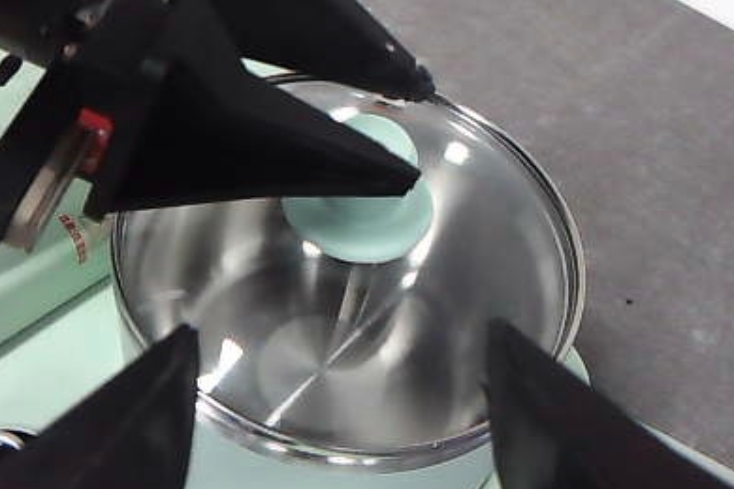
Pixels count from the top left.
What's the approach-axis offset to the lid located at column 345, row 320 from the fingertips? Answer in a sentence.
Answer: The lid located at column 345, row 320 lies ahead of the gripper tips, along the gripper axis, by 0.195 metres.
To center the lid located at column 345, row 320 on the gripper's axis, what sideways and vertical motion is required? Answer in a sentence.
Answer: The sideways and vertical offset from the gripper's axis to the lid located at column 345, row 320 is 0.001 metres right and 0.120 metres down.
